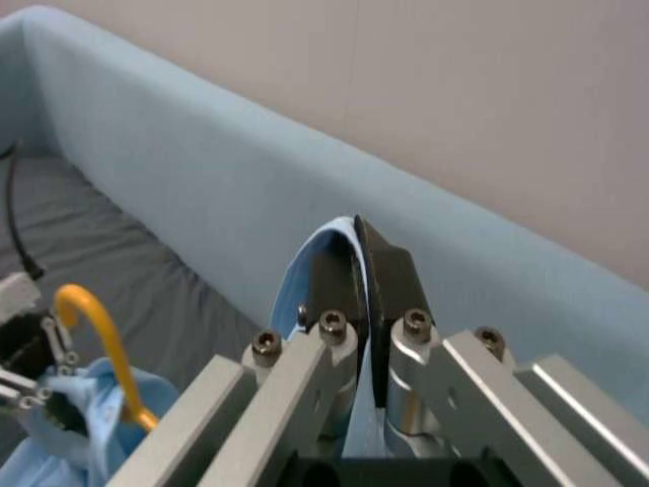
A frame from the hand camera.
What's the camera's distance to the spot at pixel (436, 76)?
About 0.608 m.
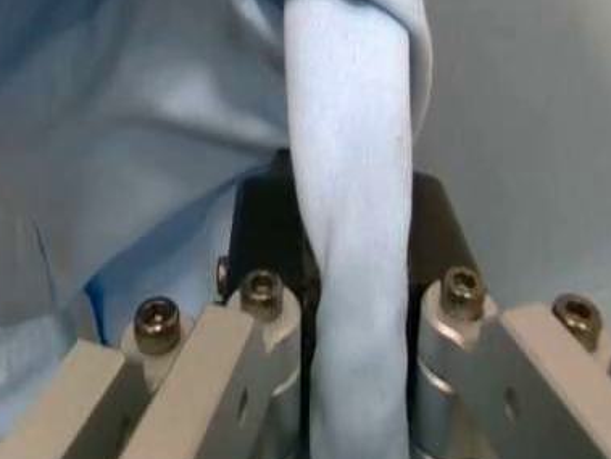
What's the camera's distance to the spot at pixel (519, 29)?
About 0.605 m.
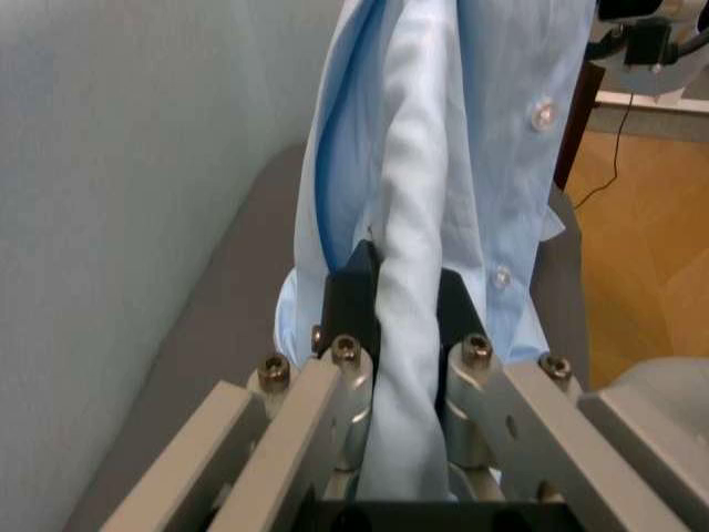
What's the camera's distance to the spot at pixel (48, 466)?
About 0.435 m.
